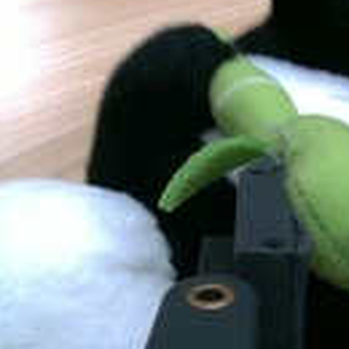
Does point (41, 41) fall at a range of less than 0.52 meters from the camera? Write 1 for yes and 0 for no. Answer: 1
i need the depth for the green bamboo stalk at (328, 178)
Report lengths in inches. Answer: 4 inches.
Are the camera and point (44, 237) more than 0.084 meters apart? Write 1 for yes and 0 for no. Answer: 1
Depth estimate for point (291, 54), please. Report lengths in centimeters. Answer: 18 centimeters.
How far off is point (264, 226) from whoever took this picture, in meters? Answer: 0.08 meters.
